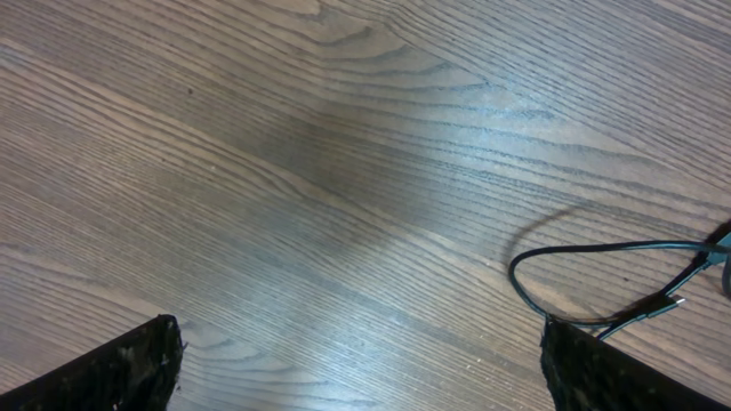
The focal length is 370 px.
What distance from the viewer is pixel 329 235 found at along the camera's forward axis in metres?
0.301

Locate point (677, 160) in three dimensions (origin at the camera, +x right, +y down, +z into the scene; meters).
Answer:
(0.229, -0.034, 0.271)

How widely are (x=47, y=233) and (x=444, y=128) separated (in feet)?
1.142

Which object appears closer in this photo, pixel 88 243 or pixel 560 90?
pixel 560 90

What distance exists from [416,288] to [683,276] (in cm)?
20.9

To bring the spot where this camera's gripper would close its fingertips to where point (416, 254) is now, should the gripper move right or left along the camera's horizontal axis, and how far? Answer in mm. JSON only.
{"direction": "right", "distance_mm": 41}

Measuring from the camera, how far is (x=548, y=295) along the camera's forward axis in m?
0.299

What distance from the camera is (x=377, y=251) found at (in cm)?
30.1

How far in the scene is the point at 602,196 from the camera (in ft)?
0.918

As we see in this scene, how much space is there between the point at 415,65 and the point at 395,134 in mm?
51

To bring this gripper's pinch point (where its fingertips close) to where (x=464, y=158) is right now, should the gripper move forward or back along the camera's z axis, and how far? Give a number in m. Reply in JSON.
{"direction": "forward", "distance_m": 0.185}

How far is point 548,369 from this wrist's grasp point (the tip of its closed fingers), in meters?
0.047

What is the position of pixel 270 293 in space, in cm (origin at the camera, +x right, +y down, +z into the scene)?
(-8.2, 7.5, 31.6)

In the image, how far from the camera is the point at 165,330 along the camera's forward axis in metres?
0.088

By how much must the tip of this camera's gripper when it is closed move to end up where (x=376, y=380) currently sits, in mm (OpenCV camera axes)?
(10, 121, 232)

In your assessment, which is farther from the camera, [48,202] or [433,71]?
[48,202]

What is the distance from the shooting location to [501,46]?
0.262 metres

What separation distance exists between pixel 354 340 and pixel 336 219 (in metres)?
0.109

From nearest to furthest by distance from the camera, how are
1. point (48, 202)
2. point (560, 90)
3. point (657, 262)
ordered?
1. point (560, 90)
2. point (657, 262)
3. point (48, 202)

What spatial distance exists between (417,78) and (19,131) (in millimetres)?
324

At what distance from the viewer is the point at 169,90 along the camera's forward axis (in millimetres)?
286

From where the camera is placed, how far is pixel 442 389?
0.325 meters

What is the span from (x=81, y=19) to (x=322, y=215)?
0.235 m

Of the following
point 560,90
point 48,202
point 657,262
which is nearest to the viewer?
point 560,90

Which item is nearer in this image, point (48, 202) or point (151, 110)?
point (151, 110)

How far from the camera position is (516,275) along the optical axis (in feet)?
0.978

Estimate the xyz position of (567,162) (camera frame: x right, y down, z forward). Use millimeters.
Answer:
(150, -33, 276)
